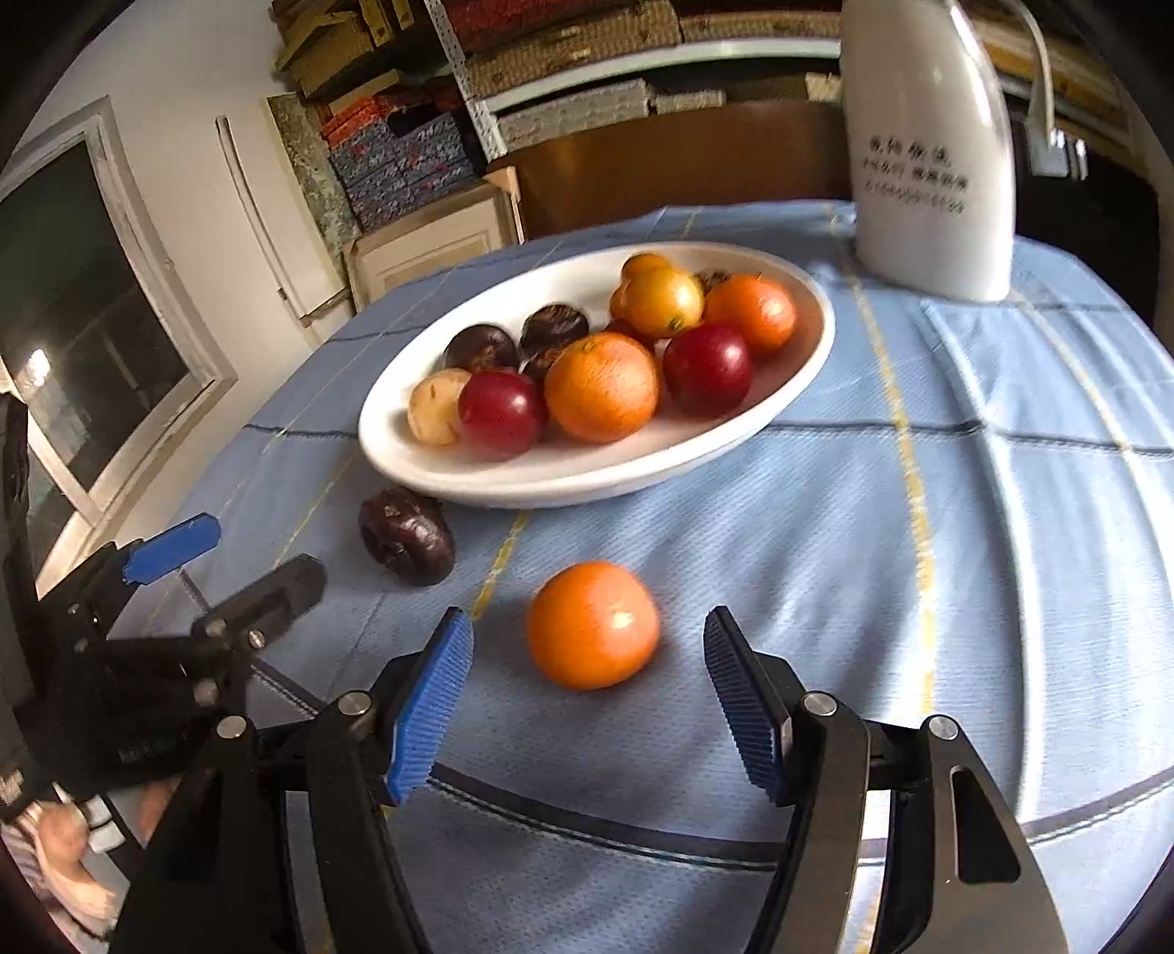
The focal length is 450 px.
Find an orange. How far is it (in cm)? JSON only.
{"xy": [593, 624], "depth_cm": 11.5}
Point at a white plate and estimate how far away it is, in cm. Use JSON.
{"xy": [587, 481], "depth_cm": 13.9}
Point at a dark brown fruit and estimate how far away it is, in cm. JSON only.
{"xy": [408, 535], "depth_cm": 15.8}
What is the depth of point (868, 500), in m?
0.146
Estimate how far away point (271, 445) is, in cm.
34.9
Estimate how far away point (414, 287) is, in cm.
56.3
